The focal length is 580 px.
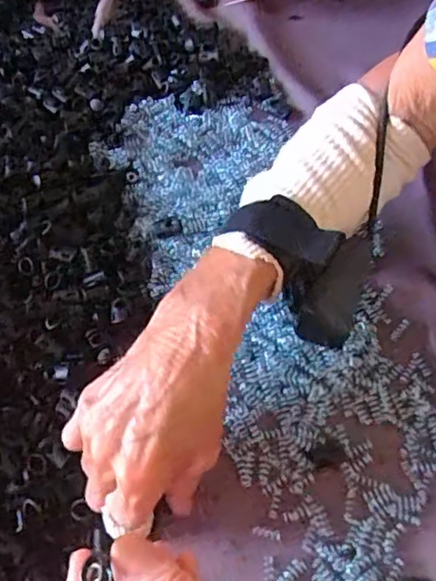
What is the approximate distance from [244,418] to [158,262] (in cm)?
12.3

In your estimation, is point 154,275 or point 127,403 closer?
point 127,403

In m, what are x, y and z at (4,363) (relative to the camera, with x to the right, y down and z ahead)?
(-0.137, 0.046, 0.381)

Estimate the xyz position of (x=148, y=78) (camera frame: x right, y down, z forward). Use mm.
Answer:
(-63, -189, 503)

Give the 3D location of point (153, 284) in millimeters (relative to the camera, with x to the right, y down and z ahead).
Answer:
(-46, -5, 419)

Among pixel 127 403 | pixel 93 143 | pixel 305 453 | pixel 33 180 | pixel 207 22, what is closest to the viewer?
pixel 127 403

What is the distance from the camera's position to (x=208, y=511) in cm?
36.4

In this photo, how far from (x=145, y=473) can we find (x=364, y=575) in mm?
143

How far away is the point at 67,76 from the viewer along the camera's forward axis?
498 mm

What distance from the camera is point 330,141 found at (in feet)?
1.184

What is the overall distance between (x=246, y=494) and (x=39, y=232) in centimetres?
21.9

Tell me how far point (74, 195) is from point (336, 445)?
0.245m

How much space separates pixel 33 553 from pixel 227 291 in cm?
17.8

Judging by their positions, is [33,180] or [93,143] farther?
[93,143]

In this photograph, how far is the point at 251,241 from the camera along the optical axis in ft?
1.092

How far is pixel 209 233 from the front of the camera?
42.5cm

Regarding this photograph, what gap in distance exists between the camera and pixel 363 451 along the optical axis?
374mm

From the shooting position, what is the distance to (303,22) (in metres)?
0.555

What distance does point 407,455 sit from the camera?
37.2 centimetres

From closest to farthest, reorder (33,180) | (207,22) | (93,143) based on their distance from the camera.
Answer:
(33,180) < (93,143) < (207,22)

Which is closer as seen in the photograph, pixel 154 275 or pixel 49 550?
pixel 49 550

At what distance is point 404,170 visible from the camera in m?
0.386
